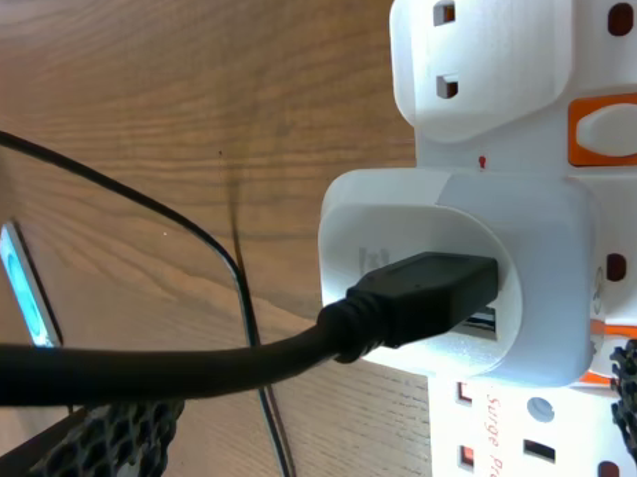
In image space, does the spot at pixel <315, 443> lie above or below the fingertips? below
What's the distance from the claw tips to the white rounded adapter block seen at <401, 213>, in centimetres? ~3.8 cm
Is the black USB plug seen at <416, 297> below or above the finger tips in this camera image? above
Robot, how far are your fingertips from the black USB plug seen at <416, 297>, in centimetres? ~4.1 cm
